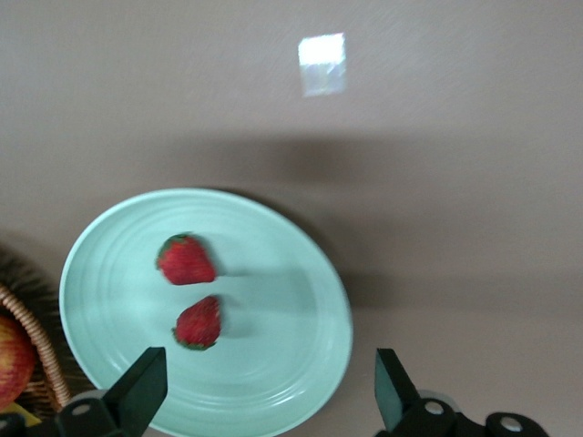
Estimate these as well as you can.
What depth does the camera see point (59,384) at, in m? 0.245
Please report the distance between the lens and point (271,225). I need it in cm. 21.9
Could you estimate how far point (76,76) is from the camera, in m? 0.213
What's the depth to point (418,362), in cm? 25.7
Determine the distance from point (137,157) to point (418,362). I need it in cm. 24.2
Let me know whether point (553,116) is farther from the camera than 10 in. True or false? False.
